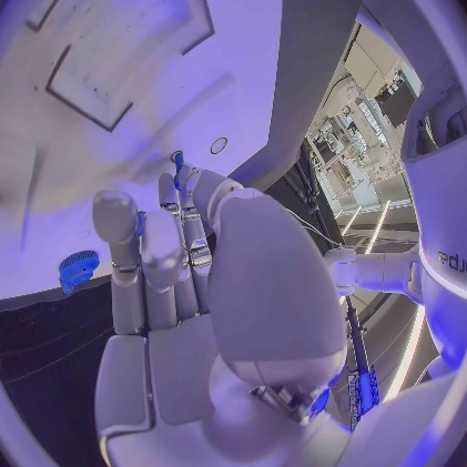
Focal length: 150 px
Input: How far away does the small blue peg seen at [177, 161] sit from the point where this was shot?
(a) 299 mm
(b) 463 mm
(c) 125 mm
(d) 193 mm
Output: (c) 125 mm
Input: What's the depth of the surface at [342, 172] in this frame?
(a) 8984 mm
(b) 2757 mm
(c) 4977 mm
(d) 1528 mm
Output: (b) 2757 mm
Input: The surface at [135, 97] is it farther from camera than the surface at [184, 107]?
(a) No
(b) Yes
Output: (a) No
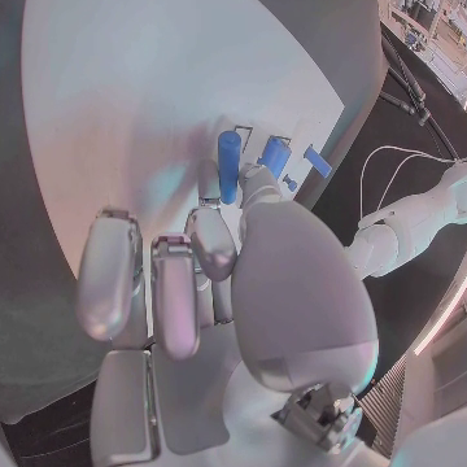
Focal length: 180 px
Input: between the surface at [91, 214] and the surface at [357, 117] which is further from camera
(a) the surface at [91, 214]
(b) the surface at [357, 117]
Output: (b) the surface at [357, 117]
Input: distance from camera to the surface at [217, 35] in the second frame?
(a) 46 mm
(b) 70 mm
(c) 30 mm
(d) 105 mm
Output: (b) 70 mm
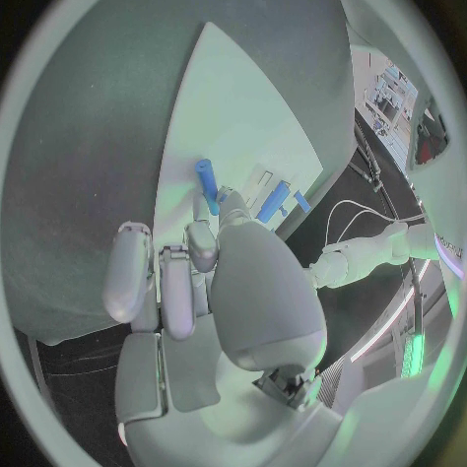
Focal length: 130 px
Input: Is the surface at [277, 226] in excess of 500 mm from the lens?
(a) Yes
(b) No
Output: (b) No
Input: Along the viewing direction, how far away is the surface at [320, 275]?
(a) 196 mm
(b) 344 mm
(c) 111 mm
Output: (b) 344 mm
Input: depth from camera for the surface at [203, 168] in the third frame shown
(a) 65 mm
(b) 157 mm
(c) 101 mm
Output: (c) 101 mm
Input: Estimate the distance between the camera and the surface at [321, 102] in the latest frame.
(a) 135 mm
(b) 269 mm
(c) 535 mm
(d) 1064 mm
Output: (a) 135 mm
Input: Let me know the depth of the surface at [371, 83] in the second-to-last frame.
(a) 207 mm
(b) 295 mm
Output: (b) 295 mm
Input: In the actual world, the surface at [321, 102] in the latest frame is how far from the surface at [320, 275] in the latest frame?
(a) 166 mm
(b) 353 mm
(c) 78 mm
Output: (b) 353 mm
